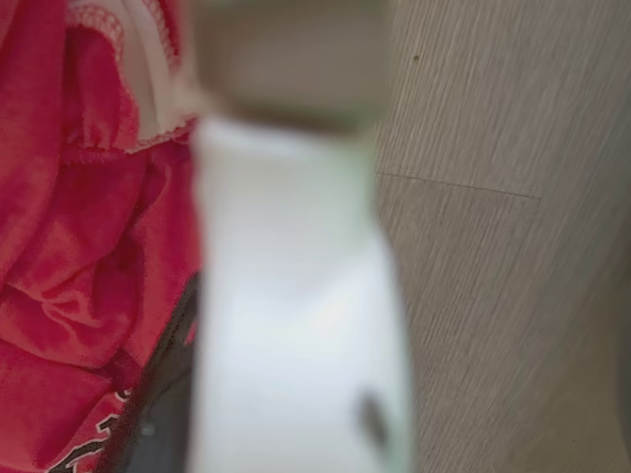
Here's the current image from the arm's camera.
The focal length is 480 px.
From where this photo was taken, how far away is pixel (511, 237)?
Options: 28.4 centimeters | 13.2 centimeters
28.4 centimeters
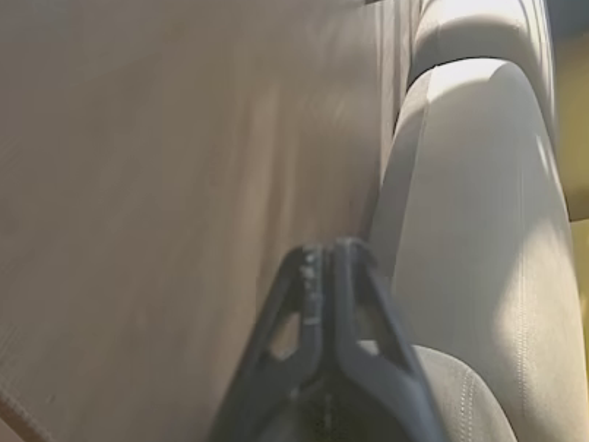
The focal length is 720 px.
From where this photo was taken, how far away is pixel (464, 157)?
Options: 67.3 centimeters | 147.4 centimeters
147.4 centimeters
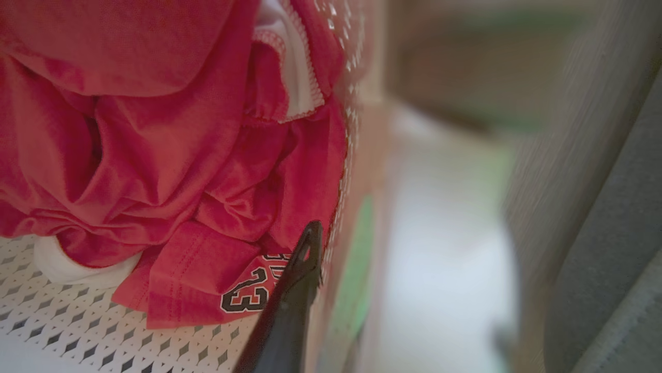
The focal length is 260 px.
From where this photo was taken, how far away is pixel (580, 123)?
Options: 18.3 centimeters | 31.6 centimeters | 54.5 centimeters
18.3 centimeters
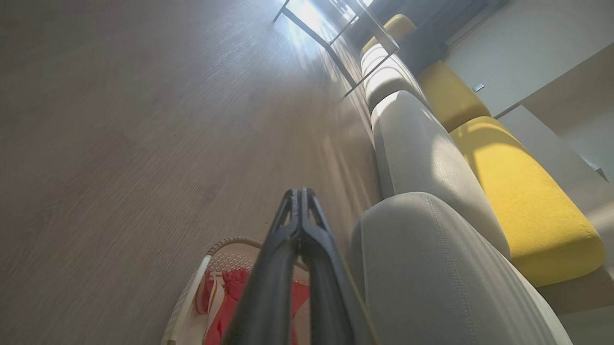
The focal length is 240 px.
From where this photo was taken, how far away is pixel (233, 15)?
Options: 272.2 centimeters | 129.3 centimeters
129.3 centimeters
